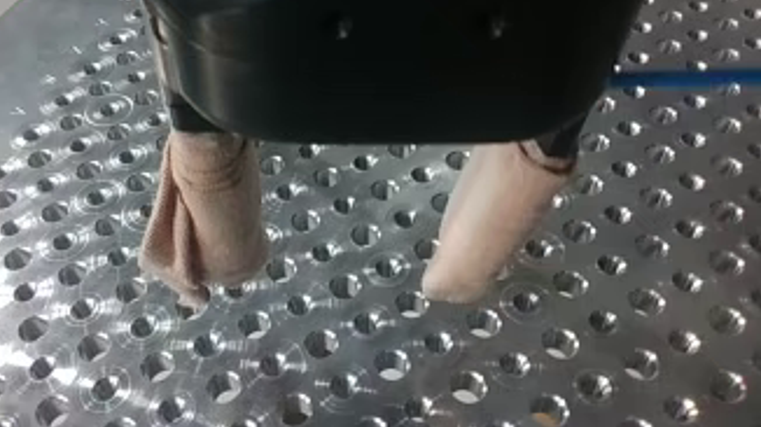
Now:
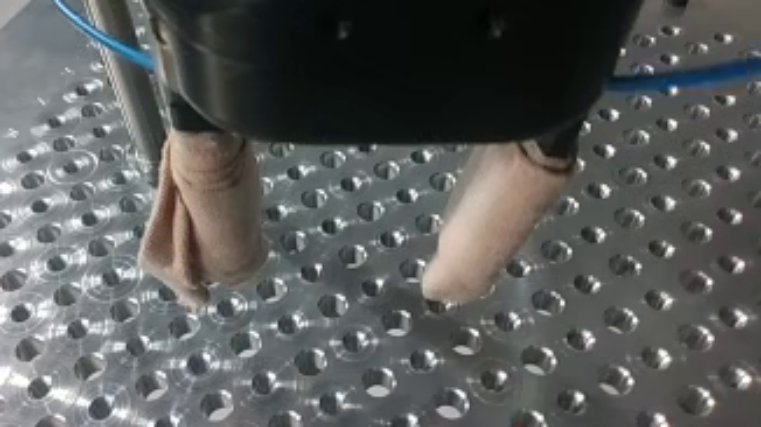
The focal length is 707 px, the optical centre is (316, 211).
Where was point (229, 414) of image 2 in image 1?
[237, 395]
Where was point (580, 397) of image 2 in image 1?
[603, 382]
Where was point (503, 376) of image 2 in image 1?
[522, 360]
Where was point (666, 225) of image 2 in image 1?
[694, 204]
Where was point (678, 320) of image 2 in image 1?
[707, 303]
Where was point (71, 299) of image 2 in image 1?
[76, 279]
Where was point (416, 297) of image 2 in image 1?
hidden
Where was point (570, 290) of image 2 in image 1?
[594, 271]
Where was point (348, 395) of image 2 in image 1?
[360, 378]
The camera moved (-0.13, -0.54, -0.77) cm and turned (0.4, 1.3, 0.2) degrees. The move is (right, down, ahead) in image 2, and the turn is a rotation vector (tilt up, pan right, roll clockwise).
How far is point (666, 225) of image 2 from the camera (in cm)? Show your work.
Match in image 1: (694, 204)
Lens distortion: small
With the camera's turn undone = (694, 204) rotated by (-0.4, -1.3, -0.2) degrees = (674, 208)
Shift in y = 208 - 225 = -17 px
Pixels from centre = 208 - 211 = -3 px
Depth = (focal length * move down - pixels from centre * move ahead) / shift = (707 * (-0.54) - (-3) * (-0.77)) / (-17) = (-381.78 - 2.31) / (-17) = -384.09 / (-17) = 22.6 cm
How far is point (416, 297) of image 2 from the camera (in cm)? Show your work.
Match in image 1: hidden, so can't triangulate
Depth ~ 21.3 cm
